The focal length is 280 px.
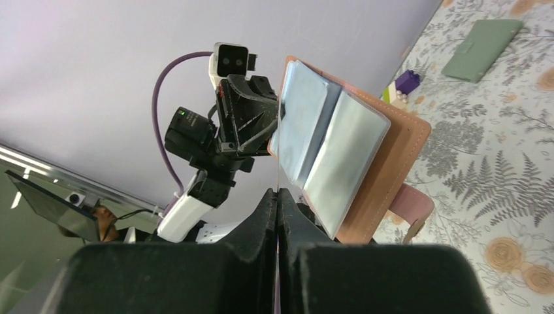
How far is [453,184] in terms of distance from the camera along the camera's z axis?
420 millimetres

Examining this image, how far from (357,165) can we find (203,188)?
32.4cm

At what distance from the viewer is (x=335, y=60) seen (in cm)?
77.3

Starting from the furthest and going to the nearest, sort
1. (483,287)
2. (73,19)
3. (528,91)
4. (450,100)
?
(73,19)
(450,100)
(528,91)
(483,287)

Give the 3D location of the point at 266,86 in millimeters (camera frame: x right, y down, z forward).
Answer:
(-17, -90, 348)

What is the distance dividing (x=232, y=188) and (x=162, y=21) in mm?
480

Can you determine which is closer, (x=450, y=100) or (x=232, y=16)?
(x=450, y=100)

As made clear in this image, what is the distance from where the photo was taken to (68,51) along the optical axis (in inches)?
26.76

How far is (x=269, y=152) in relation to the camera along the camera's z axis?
310mm

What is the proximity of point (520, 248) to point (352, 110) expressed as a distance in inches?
11.04

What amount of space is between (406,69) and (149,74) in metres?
0.642

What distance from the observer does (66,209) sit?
2.126 feet

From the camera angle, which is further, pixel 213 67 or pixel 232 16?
pixel 232 16

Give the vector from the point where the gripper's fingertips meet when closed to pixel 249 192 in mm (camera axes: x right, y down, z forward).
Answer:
(-90, 81, 716)

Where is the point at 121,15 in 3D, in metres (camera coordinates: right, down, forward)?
(-0.380, -0.347, 0.670)

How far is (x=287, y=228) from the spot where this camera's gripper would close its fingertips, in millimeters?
58

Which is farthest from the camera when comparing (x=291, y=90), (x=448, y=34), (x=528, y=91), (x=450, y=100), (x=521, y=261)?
(x=448, y=34)

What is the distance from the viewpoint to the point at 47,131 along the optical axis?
0.731 meters

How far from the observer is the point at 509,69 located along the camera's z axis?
421mm

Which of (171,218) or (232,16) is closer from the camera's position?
(171,218)

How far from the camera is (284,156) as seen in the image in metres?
0.269

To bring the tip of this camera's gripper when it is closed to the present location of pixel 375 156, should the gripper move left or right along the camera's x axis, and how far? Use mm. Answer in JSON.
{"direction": "right", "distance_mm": 59}

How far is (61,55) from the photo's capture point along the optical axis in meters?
0.681

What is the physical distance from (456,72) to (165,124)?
0.682m

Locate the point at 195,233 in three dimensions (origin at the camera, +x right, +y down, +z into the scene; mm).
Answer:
(-183, 159, 614)

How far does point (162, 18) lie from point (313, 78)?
627 millimetres

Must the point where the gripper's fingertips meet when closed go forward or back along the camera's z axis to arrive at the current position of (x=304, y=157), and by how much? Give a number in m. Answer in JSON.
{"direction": "forward", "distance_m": 0.082}
